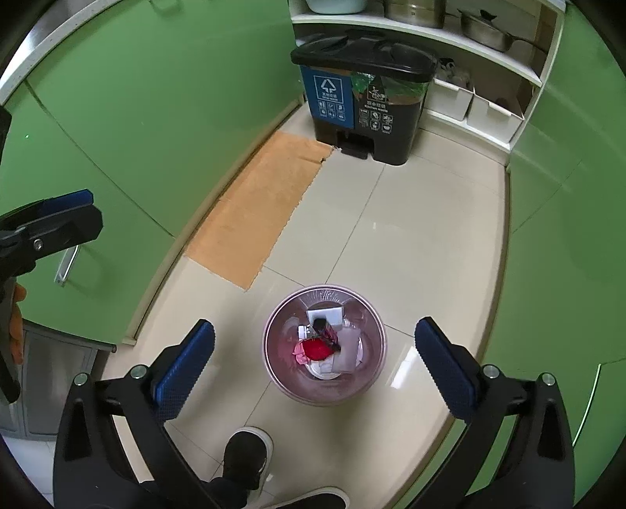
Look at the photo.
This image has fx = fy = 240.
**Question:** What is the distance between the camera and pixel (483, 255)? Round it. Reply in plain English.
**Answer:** The depth is 59cm.

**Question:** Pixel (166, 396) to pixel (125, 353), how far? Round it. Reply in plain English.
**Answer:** Around 87cm.

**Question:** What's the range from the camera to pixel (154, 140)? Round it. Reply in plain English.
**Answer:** It's about 45cm away.

